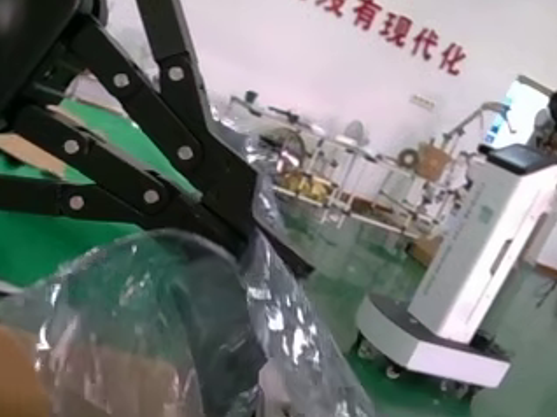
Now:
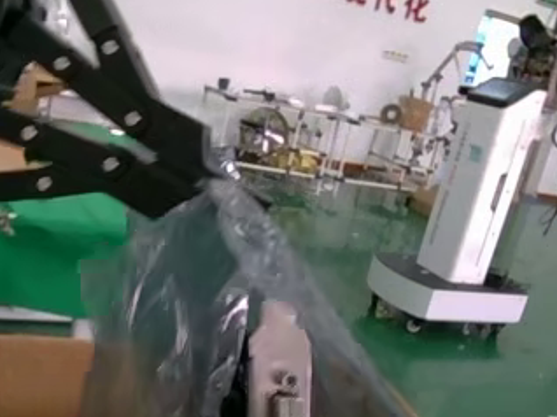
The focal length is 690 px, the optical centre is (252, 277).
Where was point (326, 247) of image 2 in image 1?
[321, 275]
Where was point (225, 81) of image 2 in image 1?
[252, 95]
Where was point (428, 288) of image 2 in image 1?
[414, 338]
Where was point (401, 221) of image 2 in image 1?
[399, 265]
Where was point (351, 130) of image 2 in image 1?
[366, 166]
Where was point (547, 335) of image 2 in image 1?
[521, 405]
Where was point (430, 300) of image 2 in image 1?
[414, 350]
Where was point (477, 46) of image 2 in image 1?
[503, 108]
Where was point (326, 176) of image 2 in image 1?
[334, 206]
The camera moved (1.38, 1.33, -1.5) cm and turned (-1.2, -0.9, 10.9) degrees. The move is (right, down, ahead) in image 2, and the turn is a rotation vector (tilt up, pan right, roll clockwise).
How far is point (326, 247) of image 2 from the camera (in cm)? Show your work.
Same point in image 1: (321, 275)
Lens distortion: small
With the camera's turn undone = (321, 275) rotated by (1.2, 0.9, -10.9) degrees = (329, 247)
Shift in x = 329 - 326 = 3 px, too small to triangulate
Depth by eye ≈ 432.6 cm
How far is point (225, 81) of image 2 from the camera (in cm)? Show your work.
Same point in image 1: (252, 95)
Lens distortion: small
With the camera's turn undone = (252, 95) rotated by (1.2, 0.9, -10.9) degrees = (227, 82)
Shift in x = 227 - 225 = 2 px, too small to triangulate
Depth by eye ≈ 553.9 cm
